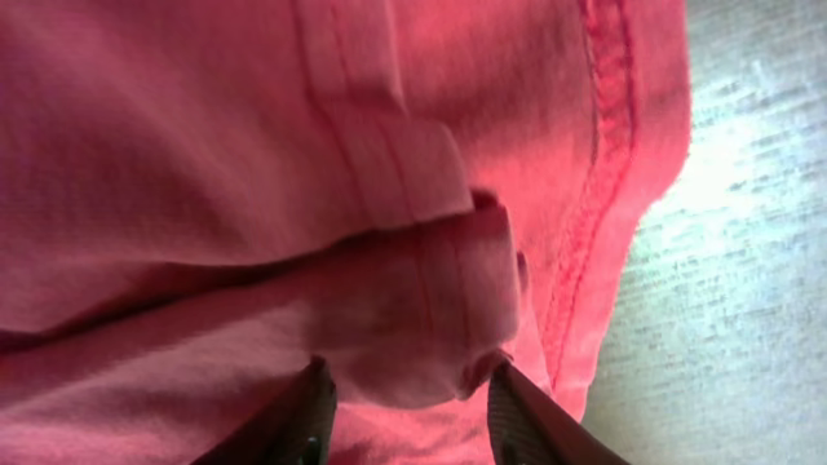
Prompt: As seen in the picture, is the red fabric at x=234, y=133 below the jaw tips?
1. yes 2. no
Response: 2

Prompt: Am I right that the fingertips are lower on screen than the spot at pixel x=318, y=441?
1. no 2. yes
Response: 1

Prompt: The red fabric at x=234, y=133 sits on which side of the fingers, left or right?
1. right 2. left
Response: 2

